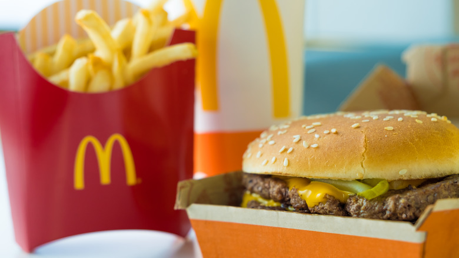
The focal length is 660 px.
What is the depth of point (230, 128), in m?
0.467
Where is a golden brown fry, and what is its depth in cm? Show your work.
Position in the image: (160, 59)
Endpoints: (126, 72), (195, 46)
Size in pixels = sqrt((195 - 126)^2 + (72 - 46)^2) = 74 px
Real size: about 4.4 cm
Depth = focal length * real size / size in pixels = 660 * 4.4 / 74 = 39.2 cm
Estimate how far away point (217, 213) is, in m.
0.336
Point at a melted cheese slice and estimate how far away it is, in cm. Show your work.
Position in the image: (316, 191)
Endpoints: (287, 185), (353, 194)
Size in pixels = sqrt((353 - 287)^2 + (194 - 185)^2) = 67 px
Real size: about 3.4 cm
Depth = focal length * real size / size in pixels = 660 * 3.4 / 67 = 33.5 cm
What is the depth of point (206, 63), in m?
0.465
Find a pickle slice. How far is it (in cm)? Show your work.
Position in the image: (375, 190)
Endpoints: (359, 195), (388, 184)
Size in pixels = sqrt((388 - 359)^2 + (195 - 184)^2) = 31 px
Real size: about 1.5 cm
Depth = focal length * real size / size in pixels = 660 * 1.5 / 31 = 31.9 cm
